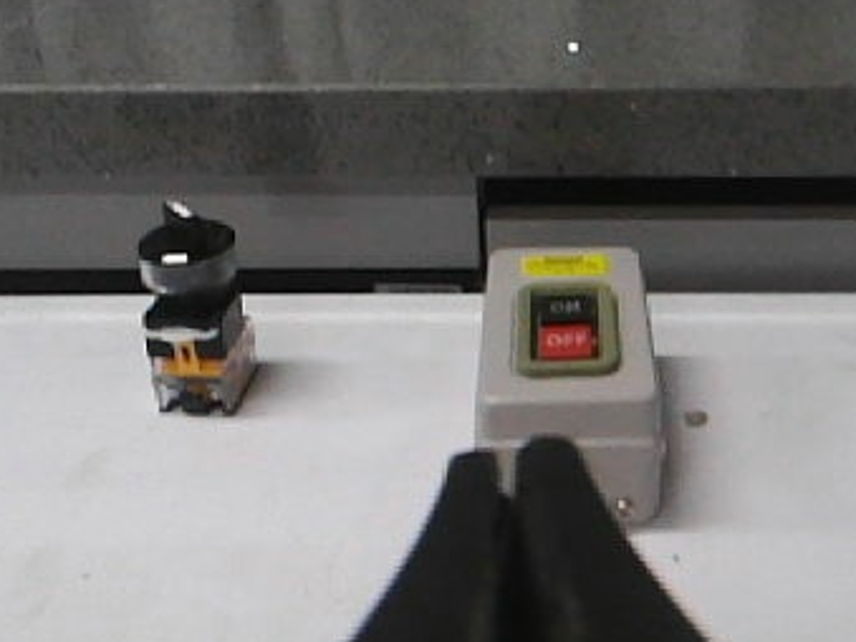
sensor-to-black-capped switch distance	44.8 centimetres
the black-capped switch est. width	3.6 centimetres
real length of the black-capped switch	7.6 centimetres
